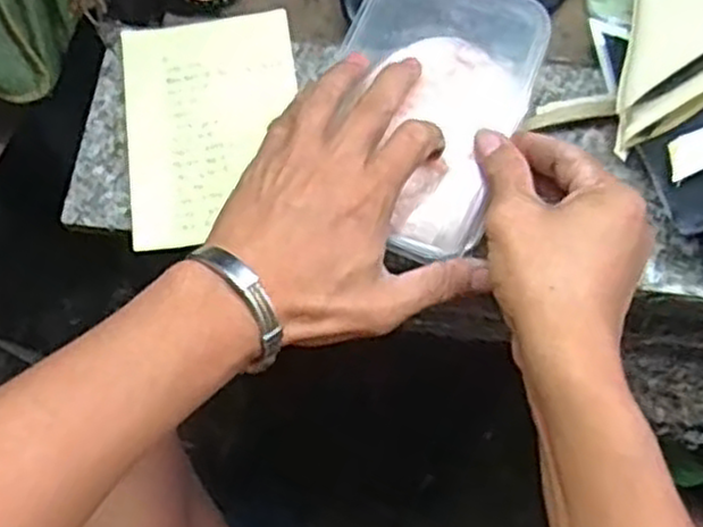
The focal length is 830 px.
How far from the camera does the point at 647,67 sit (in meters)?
0.492

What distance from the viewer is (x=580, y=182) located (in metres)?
0.431

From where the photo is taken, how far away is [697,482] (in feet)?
2.619

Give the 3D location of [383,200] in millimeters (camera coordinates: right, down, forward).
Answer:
(17, -33, 437)

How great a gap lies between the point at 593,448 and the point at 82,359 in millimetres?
230

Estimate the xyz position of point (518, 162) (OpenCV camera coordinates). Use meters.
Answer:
(0.090, -0.054, 0.450)

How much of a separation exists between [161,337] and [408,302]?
5.17 inches

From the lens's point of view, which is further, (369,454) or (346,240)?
(369,454)

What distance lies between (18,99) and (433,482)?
0.686 m

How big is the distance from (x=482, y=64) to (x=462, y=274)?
0.139 meters

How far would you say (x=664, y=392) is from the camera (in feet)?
1.864

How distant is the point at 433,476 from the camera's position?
41.50 inches

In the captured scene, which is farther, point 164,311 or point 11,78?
point 11,78

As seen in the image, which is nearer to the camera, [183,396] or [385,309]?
[183,396]

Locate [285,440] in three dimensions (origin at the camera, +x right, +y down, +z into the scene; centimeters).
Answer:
(-8.4, 22.6, 106.7)

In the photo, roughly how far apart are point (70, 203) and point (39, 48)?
136mm

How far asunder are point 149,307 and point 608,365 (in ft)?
0.708

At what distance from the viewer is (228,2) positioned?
0.594 meters

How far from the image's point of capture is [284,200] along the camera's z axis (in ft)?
1.417

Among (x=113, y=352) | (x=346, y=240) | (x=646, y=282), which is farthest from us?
(x=646, y=282)

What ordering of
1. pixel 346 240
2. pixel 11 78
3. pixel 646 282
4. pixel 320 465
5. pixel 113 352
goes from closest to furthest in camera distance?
pixel 113 352 < pixel 346 240 < pixel 646 282 < pixel 11 78 < pixel 320 465

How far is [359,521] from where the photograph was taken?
1.057 meters

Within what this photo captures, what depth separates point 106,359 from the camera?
0.374 meters
